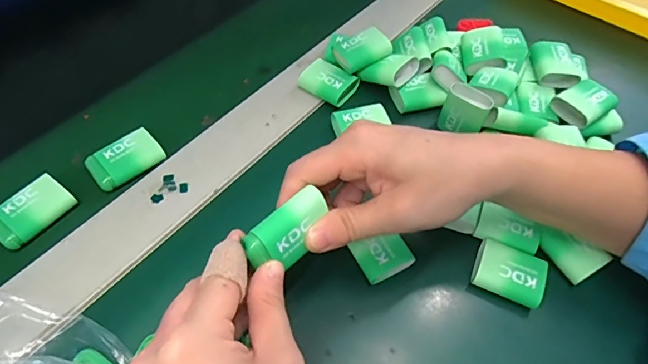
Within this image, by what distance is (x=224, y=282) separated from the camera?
0.635 ft

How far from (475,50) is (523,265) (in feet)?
0.63

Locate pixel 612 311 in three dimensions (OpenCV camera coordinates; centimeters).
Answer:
(18.5, 8.4, 28.5)

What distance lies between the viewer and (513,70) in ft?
1.23

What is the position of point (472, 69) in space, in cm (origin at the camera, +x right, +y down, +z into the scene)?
(12.9, -9.7, 38.2)

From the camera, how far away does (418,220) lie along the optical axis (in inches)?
9.06

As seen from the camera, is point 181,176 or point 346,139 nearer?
point 346,139

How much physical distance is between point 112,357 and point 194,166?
142mm

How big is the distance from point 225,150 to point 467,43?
23.2 cm

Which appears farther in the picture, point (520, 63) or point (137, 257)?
point (520, 63)

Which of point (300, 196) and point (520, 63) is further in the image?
point (520, 63)

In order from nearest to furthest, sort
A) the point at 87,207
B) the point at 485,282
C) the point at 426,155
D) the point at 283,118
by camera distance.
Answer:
the point at 426,155 < the point at 485,282 < the point at 87,207 < the point at 283,118

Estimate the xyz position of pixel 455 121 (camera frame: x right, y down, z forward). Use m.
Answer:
(0.105, -0.049, 0.354)

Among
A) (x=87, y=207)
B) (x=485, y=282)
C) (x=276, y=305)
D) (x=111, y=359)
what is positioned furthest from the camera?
(x=87, y=207)

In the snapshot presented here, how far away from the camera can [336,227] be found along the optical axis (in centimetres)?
23.6

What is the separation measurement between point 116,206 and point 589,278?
32.8 centimetres

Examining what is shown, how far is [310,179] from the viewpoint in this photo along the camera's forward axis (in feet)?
0.78

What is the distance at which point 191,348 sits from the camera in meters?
0.16

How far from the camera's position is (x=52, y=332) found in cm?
24.9

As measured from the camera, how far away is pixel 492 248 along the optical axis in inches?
11.73

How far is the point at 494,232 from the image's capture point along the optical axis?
304 millimetres

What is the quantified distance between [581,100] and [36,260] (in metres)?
0.41
